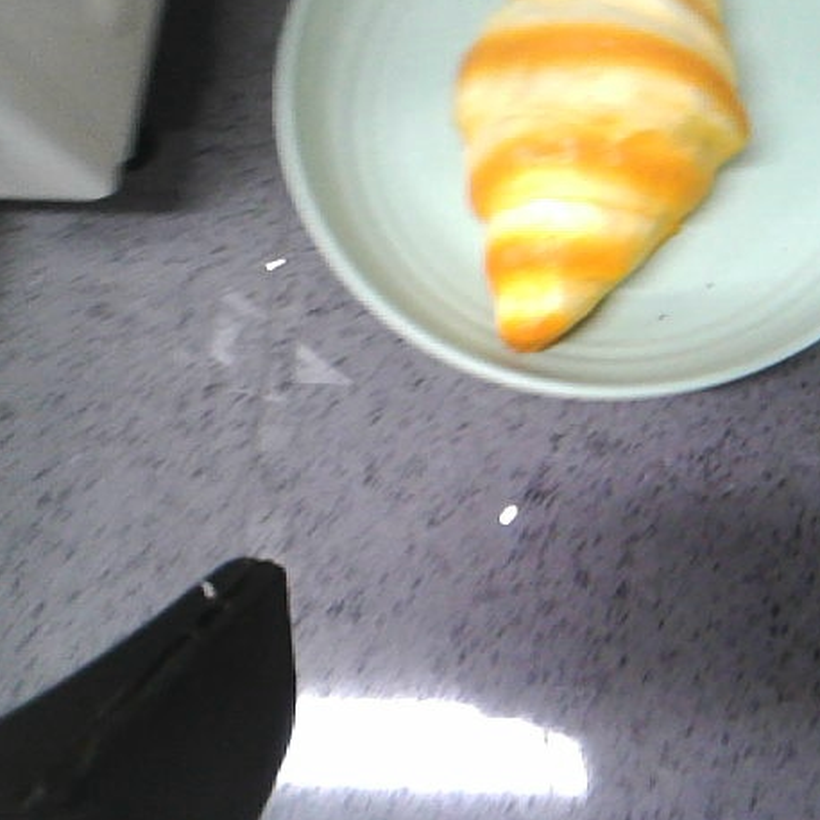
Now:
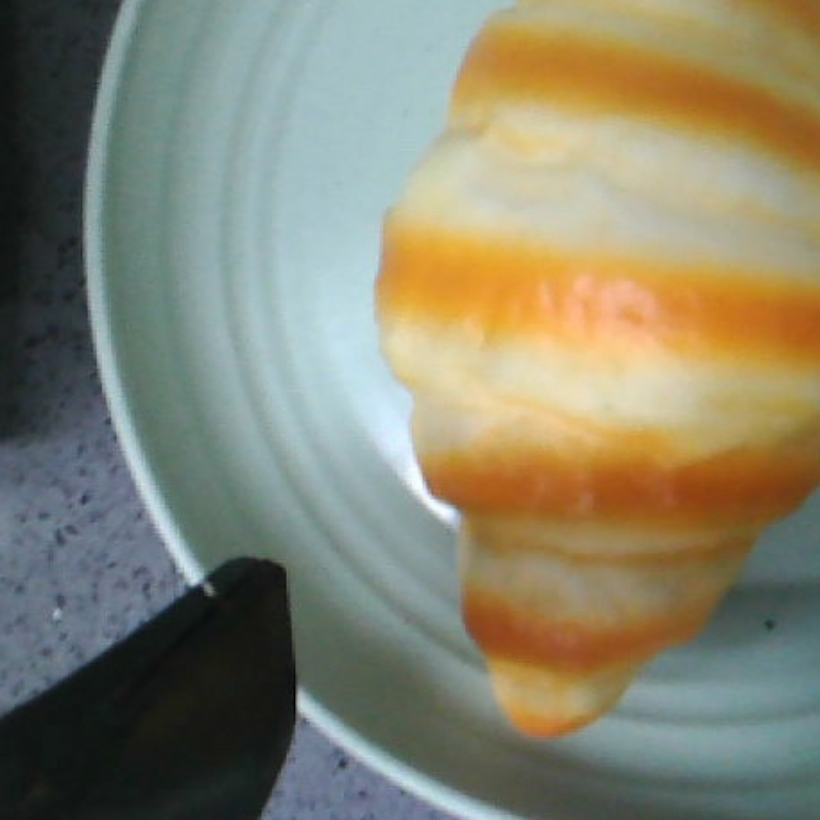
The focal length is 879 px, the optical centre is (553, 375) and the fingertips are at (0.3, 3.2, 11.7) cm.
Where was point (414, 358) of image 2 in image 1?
[480, 100]
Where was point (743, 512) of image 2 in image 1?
[655, 187]
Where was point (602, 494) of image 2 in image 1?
[580, 154]
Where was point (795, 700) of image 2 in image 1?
[678, 349]
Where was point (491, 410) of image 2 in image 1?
[525, 113]
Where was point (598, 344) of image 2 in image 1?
[587, 65]
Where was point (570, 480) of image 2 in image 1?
[565, 146]
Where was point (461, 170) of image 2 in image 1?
[519, 5]
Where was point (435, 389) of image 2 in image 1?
[492, 113]
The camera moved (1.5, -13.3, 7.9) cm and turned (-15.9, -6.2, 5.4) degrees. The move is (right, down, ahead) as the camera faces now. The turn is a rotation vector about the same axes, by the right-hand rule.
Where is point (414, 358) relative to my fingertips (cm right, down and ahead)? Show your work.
Match in image 1: (480, 100)
Lens distortion: small
With the camera's turn undone = (480, 100) rotated by (15.9, 6.2, -5.4) degrees = (531, -194)
Shift in y = -194 - 358 = -552 px
Pixels from centre = -194 - 375 = -569 px
Depth = (focal length * move down - pixels from centre * move ahead) / shift = (879 * (-13.3) - (-569) * 7.9) / (-552) = (-11690.7 - (-4495.1)) / (-552) = -7195.6 / (-552) = 13.0 cm
Right of the camera = (x - centre x) * depth / focal length = (414 - 553) * 13.0 / 879 = -2.1 cm
Down from the camera = (y - centre y) * depth / focal length = (358 - 375) * 13.0 / 879 = -0.3 cm
Offset = (right, down, depth) - fingertips = (-2.1, -0.3, 13.0) - (0.3, 3.2, 11.7) = (-2.4, -3.5, 1.3) cm
Between the fingers? no
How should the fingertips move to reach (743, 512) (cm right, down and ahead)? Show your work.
Match in image 1: (655, 187)
Lens distortion: small
With the camera's turn undone = (655, 187) rotated by (15.9, 6.2, -5.4) degrees = (737, -114)
Shift in y = -114 - 512 = -626 px
Pixels from centre = -114 - 375 = -489 px
Depth = (focal length * move down - pixels from centre * move ahead) / shift = (879 * (-13.3) - (-489) * 7.9) / (-626) = (-11690.7 - (-3863.1)) / (-626) = -7827.6 / (-626) = 12.5 cm
Right of the camera = (x - centre x) * depth / focal length = (743 - 553) * 12.5 / 879 = 2.7 cm
Down from the camera = (y - centre y) * depth / focal length = (512 - 375) * 12.5 / 879 = 1.9 cm
Offset = (right, down, depth) - fingertips = (2.7, 1.9, 12.5) - (0.3, 3.2, 11.7) = (2.4, -1.3, 0.8) cm
Between the fingers? maybe
